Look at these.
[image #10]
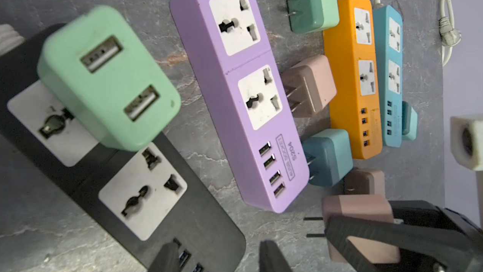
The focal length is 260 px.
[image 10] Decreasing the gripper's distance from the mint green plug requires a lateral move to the left.
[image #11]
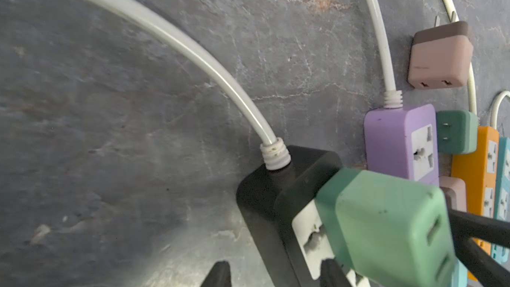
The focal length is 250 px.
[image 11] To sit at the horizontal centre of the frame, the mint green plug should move left.
